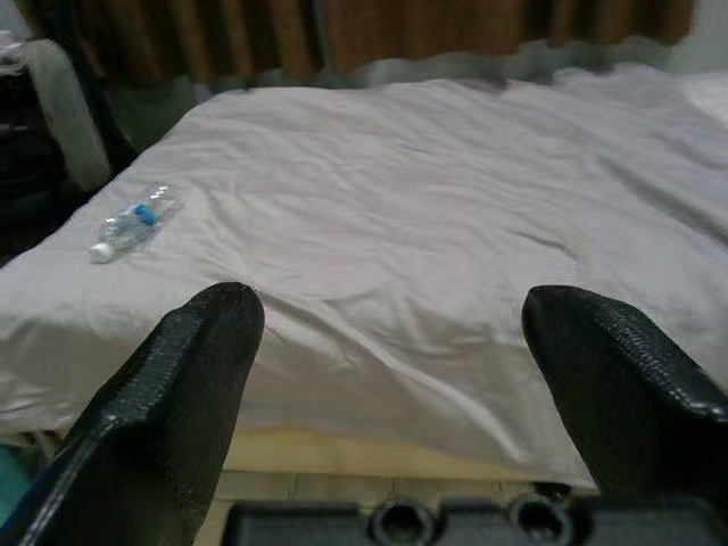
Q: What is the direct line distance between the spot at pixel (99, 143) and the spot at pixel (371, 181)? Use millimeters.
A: about 580 mm
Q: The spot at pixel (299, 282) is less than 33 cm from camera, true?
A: no
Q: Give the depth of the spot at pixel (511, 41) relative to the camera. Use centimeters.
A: about 109.0 cm
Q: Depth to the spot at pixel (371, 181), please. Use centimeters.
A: about 83.3 cm
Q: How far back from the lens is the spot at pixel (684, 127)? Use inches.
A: about 34.2 in
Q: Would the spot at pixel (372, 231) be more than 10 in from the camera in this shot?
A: yes
